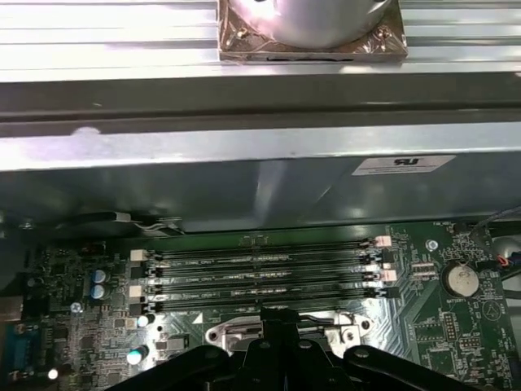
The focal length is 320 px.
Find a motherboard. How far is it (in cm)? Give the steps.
Pixel: (115, 307)
Opposite edges: (23, 307), (505, 306)
Size in pixels = sqrt((505 - 23)^2 + (307 - 306)^2) = 482 px
Physical size: about 29.6 cm
Distance from the camera = focal length * physical size / size in pixels = 320 * 29.6 / 482 = 19.7 cm
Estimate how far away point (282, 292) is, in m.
0.20
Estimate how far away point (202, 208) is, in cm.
16.0
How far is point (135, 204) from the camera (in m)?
0.15
